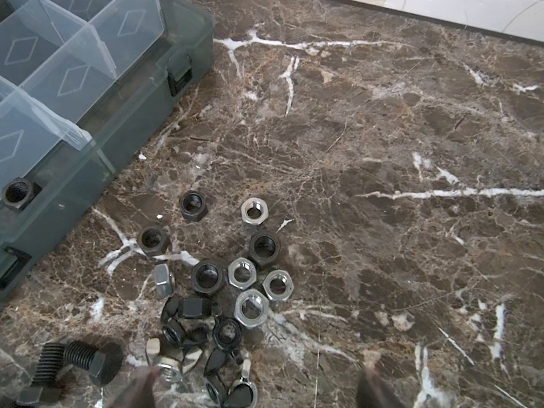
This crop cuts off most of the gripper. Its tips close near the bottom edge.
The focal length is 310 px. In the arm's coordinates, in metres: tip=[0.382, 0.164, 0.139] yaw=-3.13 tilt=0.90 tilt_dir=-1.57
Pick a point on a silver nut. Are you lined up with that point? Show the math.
Silver nut: at (242, 268)
Spot straight below the gripper: (251, 379)
Gap right in the picture ≈ -0.008 m
Gap up in the picture ≈ 0.072 m
Picture right, in the arm's axes = (cos(yaw), sin(yaw)) = (cos(-3.13), sin(-3.13)) = (-1.000, -0.012)
Picture up, in the arm's axes = (-sin(yaw), cos(yaw)) = (0.012, -1.000)
Move = gap right × picture right + gap up × picture up = -0.008 × (-1.000, -0.012) + 0.072 × (0.012, -1.000) = (0.009, -0.072) m
Goal = tip + move = (0.382, 0.164) + (0.009, -0.072) = (0.391, 0.092) m
Length of the move = √(0.009² + (-0.072)²) = 0.073 m
Lined up (within 0.02 m)? 0.073 ≥ 0.02, so no
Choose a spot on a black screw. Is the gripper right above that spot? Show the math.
Black screw: at (43, 390)
Spot straight below the gripper: (251, 379)
Gap right in the picture ≈ -0.126 m
Gap up in the picture ≈ -0.008 m
Picture right, in the arm's axes = (cos(yaw), sin(yaw)) = (cos(-3.13), sin(-3.13)) = (-1.000, -0.012)
Picture up, in the arm's axes = (-sin(yaw), cos(yaw)) = (0.012, -1.000)
Move = gap right × picture right + gap up × picture up = -0.126 × (-1.000, -0.012) + (-0.008) × (0.012, -1.000) = (0.126, 0.010) m
Goal = tip + move = (0.382, 0.164) + (0.126, 0.010) = (0.508, 0.174) m
Length of the move = √(0.126² + 0.010²) = 0.126 m
Lined up (within 0.02 m)? 0.126 ≥ 0.02, so no
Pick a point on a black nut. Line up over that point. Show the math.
Black nut: at (193, 203)
Spot straight below the gripper: (251, 379)
Gap right in the picture ≈ -0.050 m
Gap up in the picture ≈ 0.122 m
Picture right, in the arm's axes = (cos(yaw), sin(yaw)) = (cos(-3.13), sin(-3.13)) = (-1.000, -0.012)
Picture up, in the arm's axes = (-sin(yaw), cos(yaw)) = (0.012, -1.000)
Move = gap right × picture right + gap up × picture up = -0.050 × (-1.000, -0.012) + 0.122 × (0.012, -1.000) = (0.051, -0.121) m
Goal = tip + move = (0.382, 0.164) + (0.051, -0.121) = (0.433, 0.043) m
Length of the move = √(0.051² + (-0.121)²) = 0.131 m
Lined up before moving (within 0.02 m)? 0.131 ≥ 0.02, so no
